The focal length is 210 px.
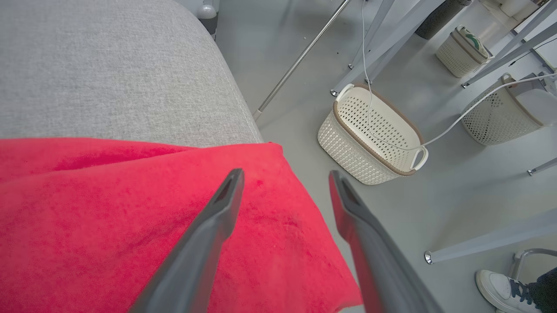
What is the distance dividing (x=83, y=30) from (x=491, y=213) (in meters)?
1.703

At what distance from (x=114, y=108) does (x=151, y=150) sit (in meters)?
0.047

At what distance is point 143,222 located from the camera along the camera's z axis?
134 millimetres

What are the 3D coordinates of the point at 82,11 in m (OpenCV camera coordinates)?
(-0.196, -0.143, 0.202)

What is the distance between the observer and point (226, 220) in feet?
0.275

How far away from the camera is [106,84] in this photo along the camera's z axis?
17.3cm

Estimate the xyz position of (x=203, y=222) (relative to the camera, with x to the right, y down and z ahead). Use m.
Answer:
(-0.027, 0.024, 0.076)

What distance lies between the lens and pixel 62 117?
0.145 metres

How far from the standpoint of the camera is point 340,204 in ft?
0.285

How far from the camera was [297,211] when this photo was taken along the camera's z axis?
0.171 meters

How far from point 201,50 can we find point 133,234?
0.215m

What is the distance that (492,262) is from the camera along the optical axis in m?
0.942

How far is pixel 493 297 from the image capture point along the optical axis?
995 millimetres

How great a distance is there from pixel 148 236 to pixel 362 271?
0.128 meters

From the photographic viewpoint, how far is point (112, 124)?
0.158 meters

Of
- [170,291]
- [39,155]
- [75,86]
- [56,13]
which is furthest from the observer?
[56,13]

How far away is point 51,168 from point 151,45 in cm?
15.0

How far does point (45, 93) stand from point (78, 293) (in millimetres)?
141

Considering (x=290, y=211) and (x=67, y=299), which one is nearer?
(x=67, y=299)

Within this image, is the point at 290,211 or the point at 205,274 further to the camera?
the point at 290,211

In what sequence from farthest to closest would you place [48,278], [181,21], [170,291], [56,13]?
[181,21] → [56,13] → [48,278] → [170,291]

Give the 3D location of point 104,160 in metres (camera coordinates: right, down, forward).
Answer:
(-0.121, 0.003, 0.146)

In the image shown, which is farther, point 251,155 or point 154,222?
point 251,155
